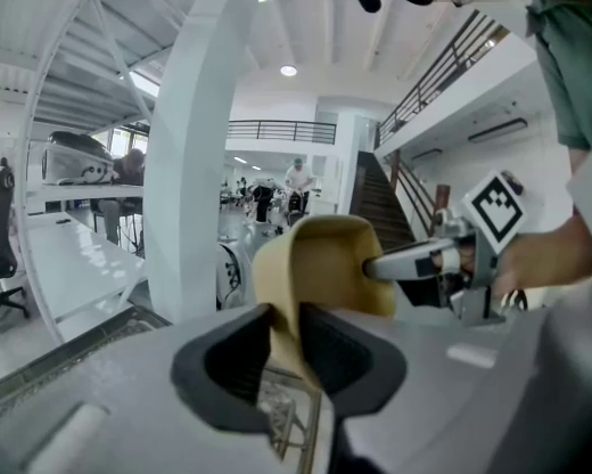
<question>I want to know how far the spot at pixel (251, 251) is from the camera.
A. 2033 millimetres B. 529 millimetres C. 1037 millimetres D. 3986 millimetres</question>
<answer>A</answer>
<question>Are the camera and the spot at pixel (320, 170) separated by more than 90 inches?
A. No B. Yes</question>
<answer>B</answer>
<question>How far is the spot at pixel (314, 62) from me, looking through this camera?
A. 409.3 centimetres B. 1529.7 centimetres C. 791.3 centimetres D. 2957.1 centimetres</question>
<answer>A</answer>
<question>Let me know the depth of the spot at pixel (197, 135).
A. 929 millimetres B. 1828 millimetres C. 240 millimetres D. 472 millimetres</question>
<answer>D</answer>
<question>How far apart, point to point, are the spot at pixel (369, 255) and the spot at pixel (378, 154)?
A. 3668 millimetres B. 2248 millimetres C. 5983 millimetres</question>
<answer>C</answer>
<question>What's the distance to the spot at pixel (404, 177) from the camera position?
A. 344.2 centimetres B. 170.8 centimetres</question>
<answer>A</answer>
